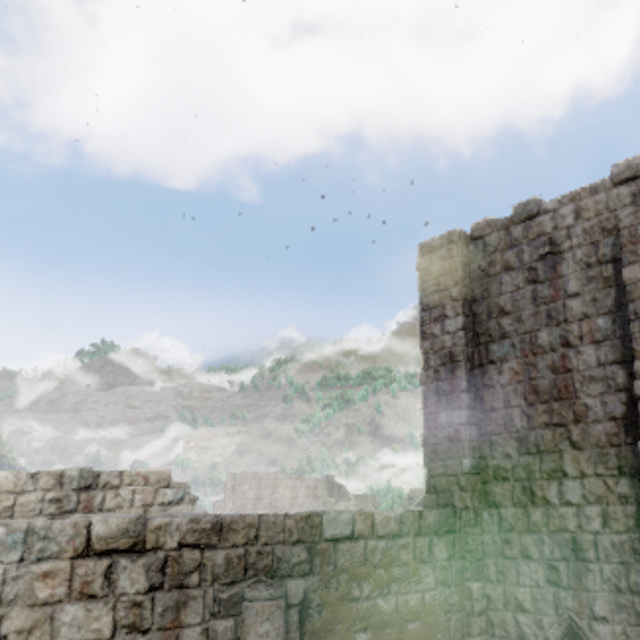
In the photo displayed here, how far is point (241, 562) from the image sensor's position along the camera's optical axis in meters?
9.26

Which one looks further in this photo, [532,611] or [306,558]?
[532,611]

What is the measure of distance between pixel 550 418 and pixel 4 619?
28.3 feet

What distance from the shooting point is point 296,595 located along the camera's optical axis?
9.34 m

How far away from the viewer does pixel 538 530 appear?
36.2 ft

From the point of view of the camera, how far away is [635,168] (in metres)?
10.6

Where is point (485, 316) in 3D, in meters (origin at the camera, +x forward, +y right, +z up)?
(12.98, 3.58, 0.07)

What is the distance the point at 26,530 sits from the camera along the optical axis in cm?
788

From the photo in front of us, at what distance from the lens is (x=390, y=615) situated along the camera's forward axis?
10.6 m

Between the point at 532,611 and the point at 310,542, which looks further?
the point at 532,611

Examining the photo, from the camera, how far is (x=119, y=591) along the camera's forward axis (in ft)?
27.2

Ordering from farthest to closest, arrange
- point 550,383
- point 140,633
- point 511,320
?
point 511,320 > point 550,383 > point 140,633

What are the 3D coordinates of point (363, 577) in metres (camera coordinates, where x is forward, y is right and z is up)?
(10.41, 0.79, -4.29)

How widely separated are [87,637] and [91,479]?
4.68 meters

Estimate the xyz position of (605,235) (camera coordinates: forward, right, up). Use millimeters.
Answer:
(10950, 5331, 1573)

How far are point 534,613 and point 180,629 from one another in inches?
245

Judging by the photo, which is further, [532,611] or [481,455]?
[481,455]

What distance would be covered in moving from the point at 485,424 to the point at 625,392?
317cm

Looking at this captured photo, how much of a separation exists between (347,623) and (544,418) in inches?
196

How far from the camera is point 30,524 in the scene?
26.0 ft

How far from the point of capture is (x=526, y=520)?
37.1 feet

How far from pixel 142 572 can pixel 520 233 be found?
906cm

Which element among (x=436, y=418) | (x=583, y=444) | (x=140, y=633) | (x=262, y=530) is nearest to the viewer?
(x=140, y=633)
